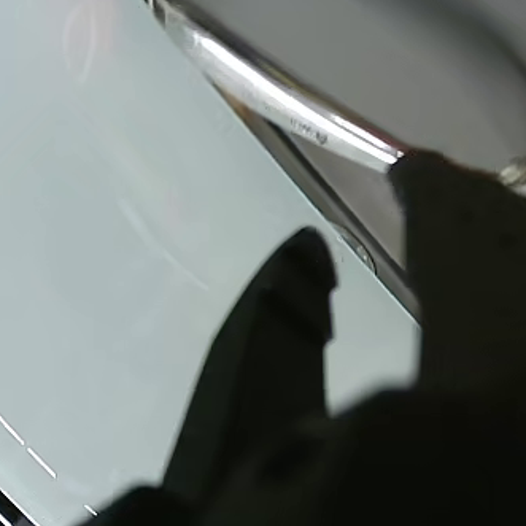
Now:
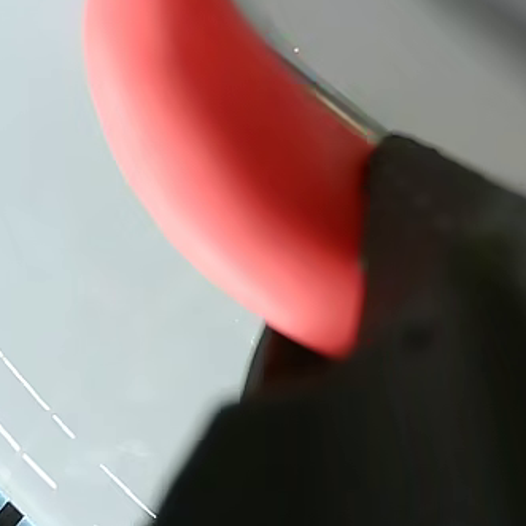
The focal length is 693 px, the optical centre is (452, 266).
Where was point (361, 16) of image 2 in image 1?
[297, 10]
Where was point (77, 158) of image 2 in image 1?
[50, 153]
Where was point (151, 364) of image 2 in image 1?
[120, 340]
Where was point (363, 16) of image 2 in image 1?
[299, 10]
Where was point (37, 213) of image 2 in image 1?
[15, 203]
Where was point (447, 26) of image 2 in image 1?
[369, 9]
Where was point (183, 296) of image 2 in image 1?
[148, 277]
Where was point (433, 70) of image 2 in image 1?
[361, 52]
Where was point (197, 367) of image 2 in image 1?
[162, 343]
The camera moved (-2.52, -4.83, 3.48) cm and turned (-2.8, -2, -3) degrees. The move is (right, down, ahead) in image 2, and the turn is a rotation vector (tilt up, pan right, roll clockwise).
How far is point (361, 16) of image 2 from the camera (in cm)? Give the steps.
Match in image 1: (297, 10)
Lens distortion: too large to triangulate
Estimated depth ≈ 38.1 cm
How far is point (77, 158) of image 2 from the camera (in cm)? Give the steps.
Match in image 1: (50, 153)
Lens distortion: too large to triangulate
Estimated depth ≈ 40.7 cm
